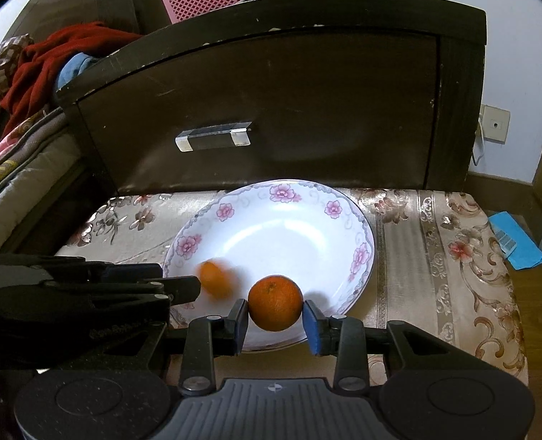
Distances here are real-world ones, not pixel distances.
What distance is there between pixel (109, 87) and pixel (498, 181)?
88.3 cm
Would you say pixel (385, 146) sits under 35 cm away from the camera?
yes
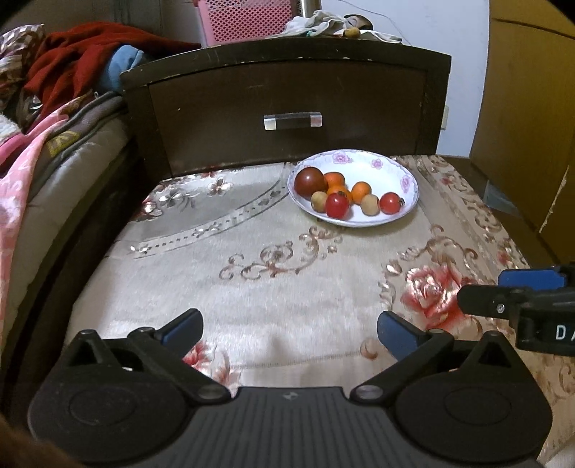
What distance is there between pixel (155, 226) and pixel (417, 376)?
38.1 cm
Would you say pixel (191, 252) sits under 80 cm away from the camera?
yes
